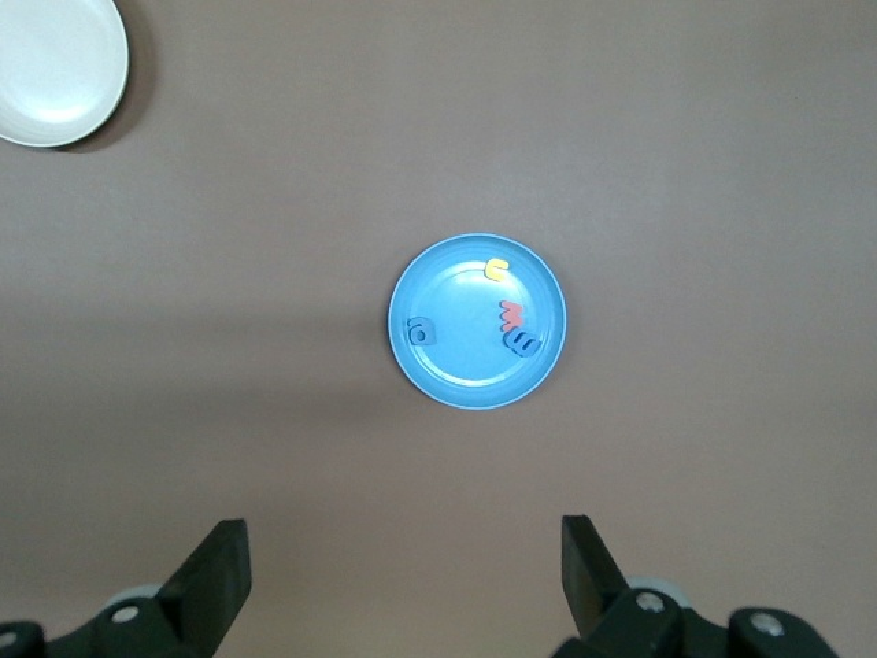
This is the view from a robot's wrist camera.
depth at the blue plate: 60.9 centimeters.
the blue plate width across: 19.7 centimeters.
